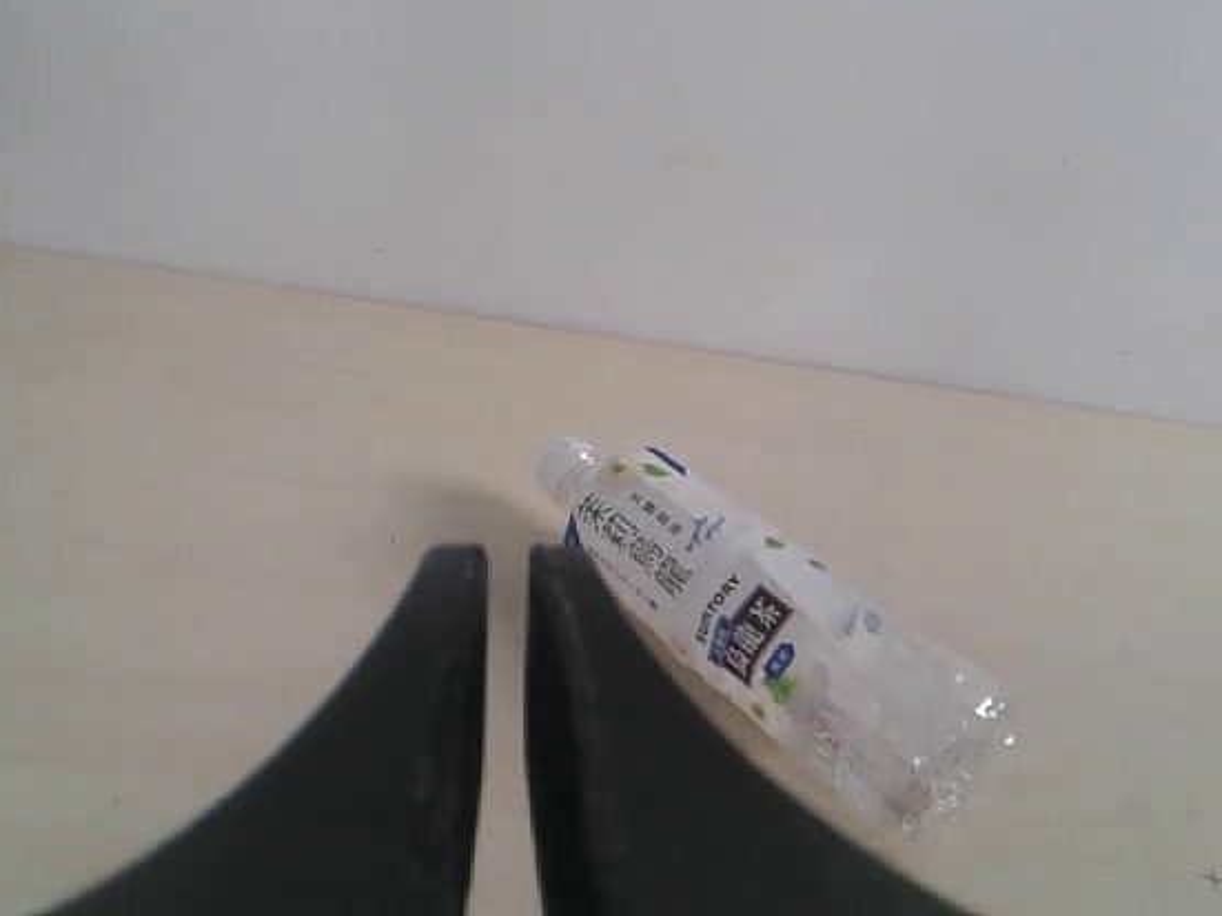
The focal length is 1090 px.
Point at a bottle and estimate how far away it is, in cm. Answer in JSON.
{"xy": [890, 717], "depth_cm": 35.7}
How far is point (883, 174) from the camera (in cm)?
66.5
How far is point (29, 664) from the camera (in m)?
0.382
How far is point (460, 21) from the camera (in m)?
0.614
